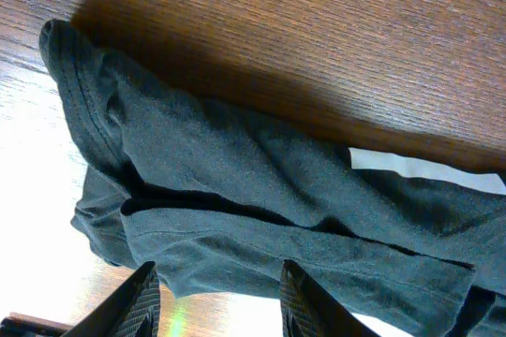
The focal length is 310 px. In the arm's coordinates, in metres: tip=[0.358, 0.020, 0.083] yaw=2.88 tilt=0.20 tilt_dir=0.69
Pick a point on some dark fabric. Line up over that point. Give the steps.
Dark fabric: pixel (222, 197)
Going straight down, the gripper lands at: (236, 163)
Gap right in the picture ≈ -0.007 m
Gap up in the picture ≈ -0.026 m
Picture right, in the arm's axes = (cos(yaw), sin(yaw)) = (cos(2.88), sin(2.88)) = (-0.966, 0.259)
Picture up, in the arm's axes = (-sin(yaw), cos(yaw)) = (-0.259, -0.966)
Move = gap right * picture right + gap up * picture up = -0.007 * (-0.966, 0.259) + (-0.026) * (-0.259, -0.966) = (0.013, 0.023) m
Goal = tip + move = (0.358, 0.020) + (0.013, 0.023) = (0.371, 0.043) m
Length of the move = sqrt(0.013^2 + 0.023^2) = 0.026 m
Lined up already (within 0.02 m)? 0.026 >= 0.02, so no
